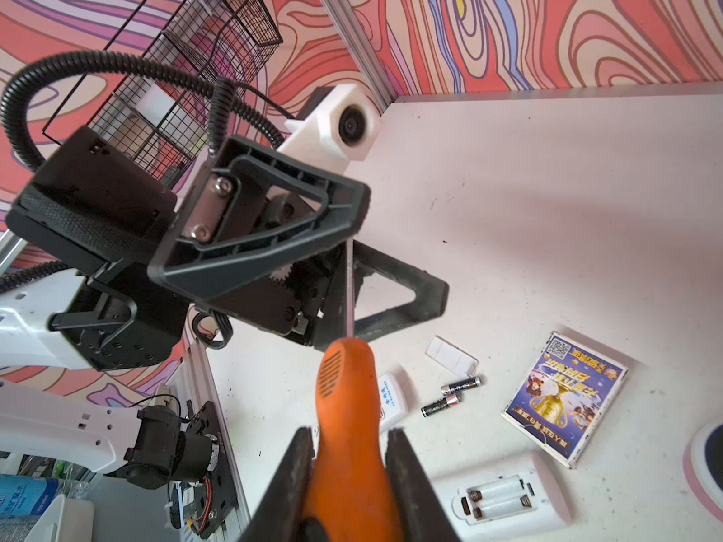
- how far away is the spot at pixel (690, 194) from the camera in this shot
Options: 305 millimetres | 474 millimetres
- 305 millimetres
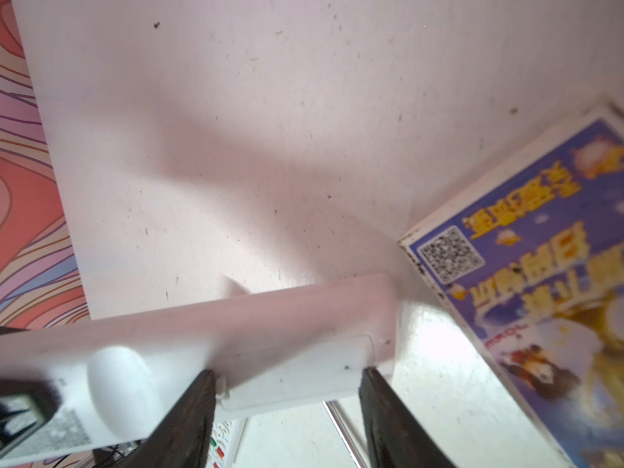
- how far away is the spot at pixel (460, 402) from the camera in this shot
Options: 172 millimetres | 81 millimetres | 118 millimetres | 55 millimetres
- 118 millimetres
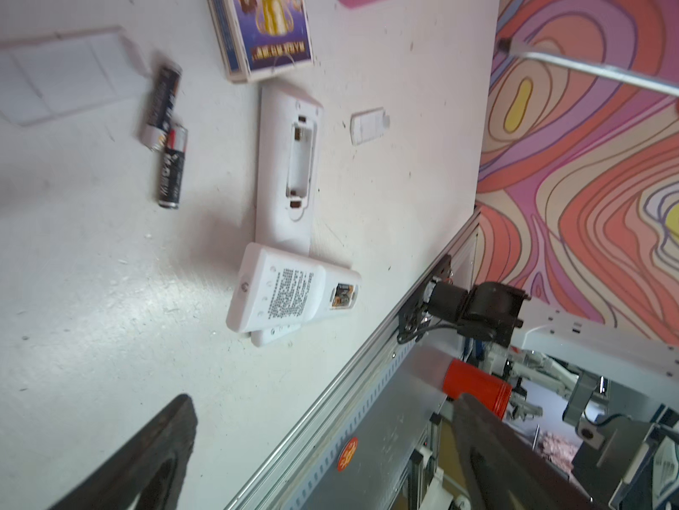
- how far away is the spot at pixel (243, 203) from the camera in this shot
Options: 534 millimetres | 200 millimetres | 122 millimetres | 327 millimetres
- 200 millimetres
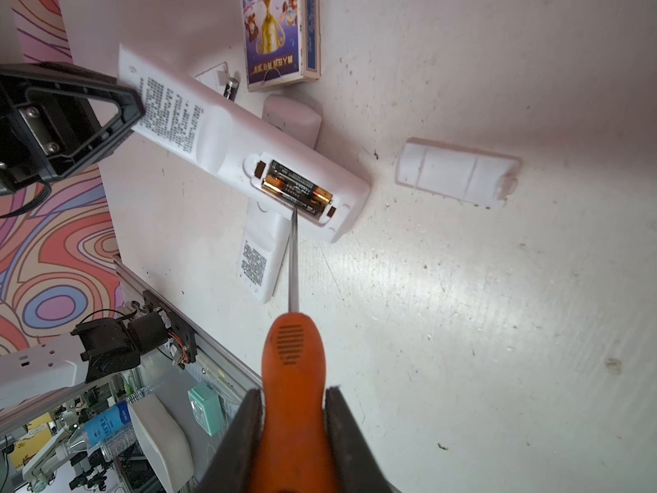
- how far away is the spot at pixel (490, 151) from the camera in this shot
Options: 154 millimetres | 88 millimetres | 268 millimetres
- 154 millimetres
